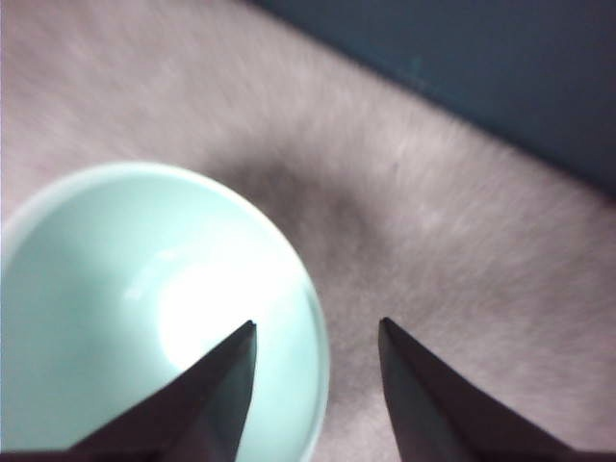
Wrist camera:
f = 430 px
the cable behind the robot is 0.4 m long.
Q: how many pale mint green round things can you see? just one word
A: one
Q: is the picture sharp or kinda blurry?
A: pretty blurry
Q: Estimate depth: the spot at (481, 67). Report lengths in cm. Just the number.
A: 16.8
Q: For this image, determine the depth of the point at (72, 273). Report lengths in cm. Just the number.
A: 16.1
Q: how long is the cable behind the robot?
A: the cable behind the robot is 0.4 m long.
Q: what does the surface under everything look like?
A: it's a mottled grey-brown surface.
